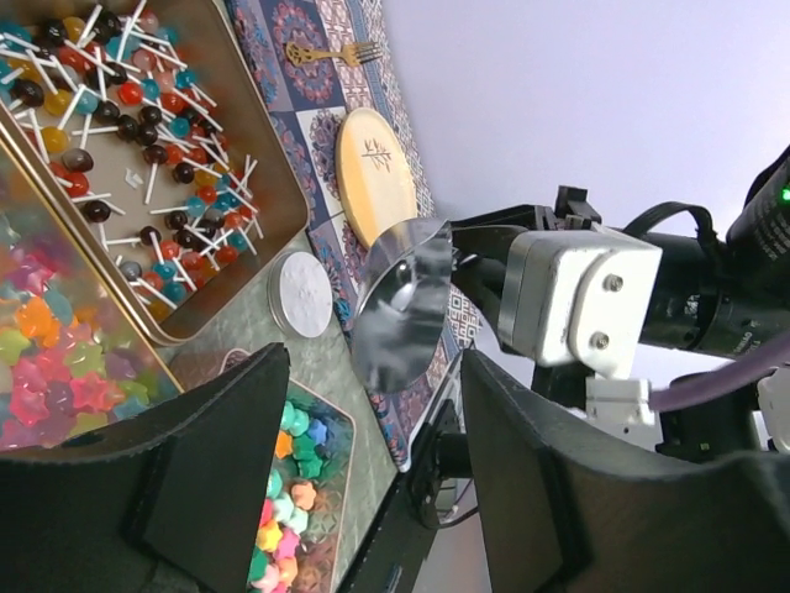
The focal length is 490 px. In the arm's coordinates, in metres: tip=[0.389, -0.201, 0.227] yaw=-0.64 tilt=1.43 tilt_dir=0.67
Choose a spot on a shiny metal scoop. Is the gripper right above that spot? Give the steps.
Shiny metal scoop: at (404, 293)
Where the gripper would land: (27, 405)
Gap right in the picture ≈ 0.044 m
Gap up in the picture ≈ 0.041 m
Picture right, in the arm's axes = (cos(yaw), sin(yaw)) = (cos(-0.64), sin(-0.64)) = (0.802, -0.597)
Picture up, in the arm's axes = (-sin(yaw), cos(yaw)) = (0.597, 0.802)
Move = gap right · picture right + gap up · picture up = 0.044 · (0.802, -0.597) + 0.041 · (0.597, 0.802) = (0.060, 0.007) m
New position = tip + move = (0.389, -0.201) + (0.060, 0.007) = (0.449, -0.194) m
Length of the move = √(0.060² + 0.007²) = 0.060 m
Lined up (within 0.02 m)? 0.060 ≥ 0.02, so no
